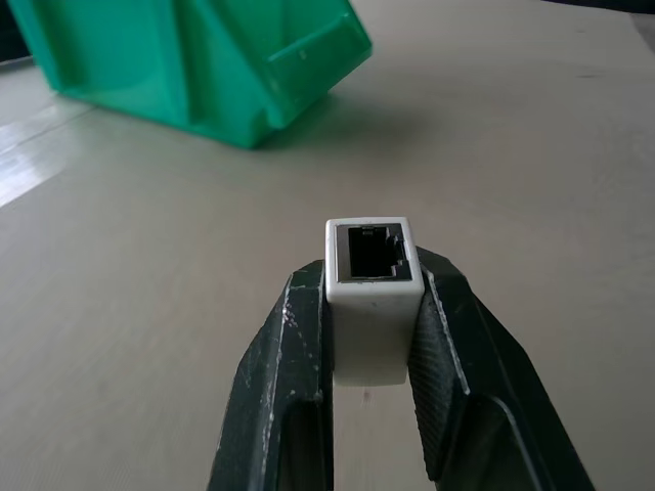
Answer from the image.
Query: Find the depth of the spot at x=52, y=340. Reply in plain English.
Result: Roughly 125 mm.
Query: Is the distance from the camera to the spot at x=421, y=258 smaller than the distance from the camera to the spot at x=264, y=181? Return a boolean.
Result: true
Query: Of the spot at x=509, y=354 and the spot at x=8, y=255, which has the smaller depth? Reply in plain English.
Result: The spot at x=509, y=354, by the look of it.
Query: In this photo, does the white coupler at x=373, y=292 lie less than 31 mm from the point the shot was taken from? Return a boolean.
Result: false
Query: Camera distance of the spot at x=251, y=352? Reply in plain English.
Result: Approximately 67 mm.
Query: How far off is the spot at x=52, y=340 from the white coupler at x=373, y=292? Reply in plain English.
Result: 110 mm
